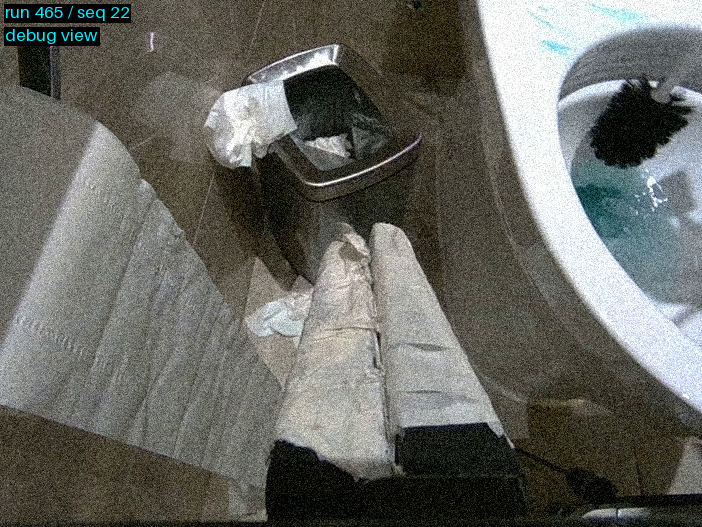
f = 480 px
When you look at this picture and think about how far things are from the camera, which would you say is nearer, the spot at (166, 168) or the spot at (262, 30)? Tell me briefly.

Closer: the spot at (166, 168)

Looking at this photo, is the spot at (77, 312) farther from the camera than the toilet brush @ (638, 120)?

No.

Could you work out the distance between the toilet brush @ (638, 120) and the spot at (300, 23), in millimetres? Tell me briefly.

Just about 679 mm.

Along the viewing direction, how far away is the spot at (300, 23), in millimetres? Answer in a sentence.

It's roughly 954 mm from the lens.

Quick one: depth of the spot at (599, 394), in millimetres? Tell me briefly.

454 mm, roughly.

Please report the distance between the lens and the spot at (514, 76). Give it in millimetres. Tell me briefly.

Close to 475 mm.

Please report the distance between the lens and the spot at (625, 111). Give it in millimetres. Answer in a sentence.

The spot at (625, 111) sits about 521 mm away.

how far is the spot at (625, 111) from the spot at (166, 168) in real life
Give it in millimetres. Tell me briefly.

Roughly 473 mm in a straight line.

